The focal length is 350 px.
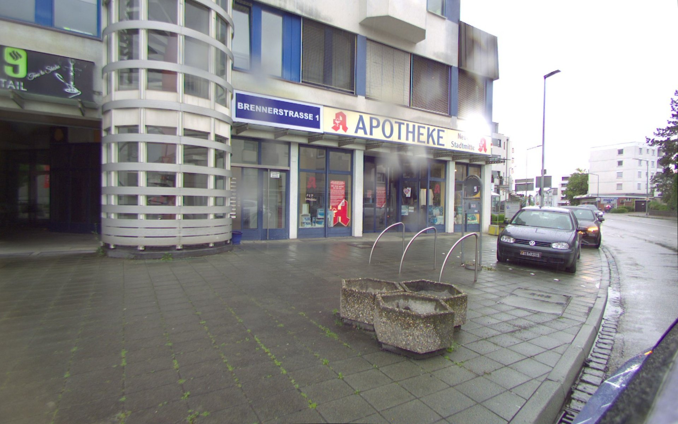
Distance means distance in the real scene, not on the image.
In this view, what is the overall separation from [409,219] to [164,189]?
35.0 feet

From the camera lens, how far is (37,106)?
787 cm

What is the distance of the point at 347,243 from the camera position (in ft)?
34.8

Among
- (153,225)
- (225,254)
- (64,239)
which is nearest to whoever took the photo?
(153,225)

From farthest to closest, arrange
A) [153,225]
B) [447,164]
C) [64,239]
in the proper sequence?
[447,164] > [64,239] > [153,225]

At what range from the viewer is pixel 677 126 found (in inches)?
1716

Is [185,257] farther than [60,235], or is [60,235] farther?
[60,235]

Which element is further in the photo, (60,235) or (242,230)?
(60,235)

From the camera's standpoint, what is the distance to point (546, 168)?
18794 millimetres

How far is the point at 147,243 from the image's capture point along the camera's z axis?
7271 mm

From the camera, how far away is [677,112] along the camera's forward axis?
45315 millimetres

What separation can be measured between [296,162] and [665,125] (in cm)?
5540

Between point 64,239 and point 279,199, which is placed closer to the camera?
point 64,239

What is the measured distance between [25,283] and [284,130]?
7.33 meters

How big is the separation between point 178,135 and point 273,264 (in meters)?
3.32

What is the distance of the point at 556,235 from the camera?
26.1 ft

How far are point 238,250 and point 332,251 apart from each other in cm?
242

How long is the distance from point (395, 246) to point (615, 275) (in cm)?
513

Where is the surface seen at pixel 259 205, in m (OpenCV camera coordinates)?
(-2.30, -0.07, 10.78)

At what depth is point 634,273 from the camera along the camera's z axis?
7891mm

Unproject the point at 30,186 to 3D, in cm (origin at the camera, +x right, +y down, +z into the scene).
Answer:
(-1235, -85, 1424)

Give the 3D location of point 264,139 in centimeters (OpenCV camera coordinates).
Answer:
(-215, -205, 1083)

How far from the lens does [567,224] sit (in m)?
9.72
